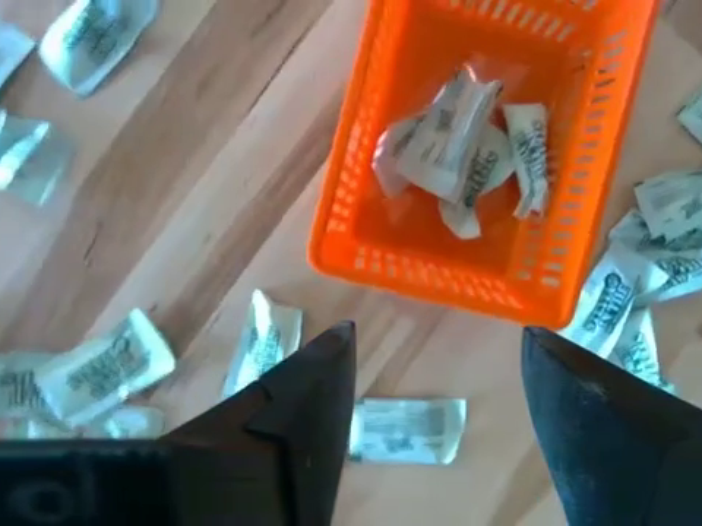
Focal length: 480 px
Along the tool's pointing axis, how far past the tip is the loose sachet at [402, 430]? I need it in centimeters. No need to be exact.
11 centimetres
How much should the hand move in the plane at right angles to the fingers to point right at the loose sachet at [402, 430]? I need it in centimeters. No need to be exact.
1 centimetre to the left, then 11 centimetres down
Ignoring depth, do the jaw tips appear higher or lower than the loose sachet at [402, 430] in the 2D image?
higher
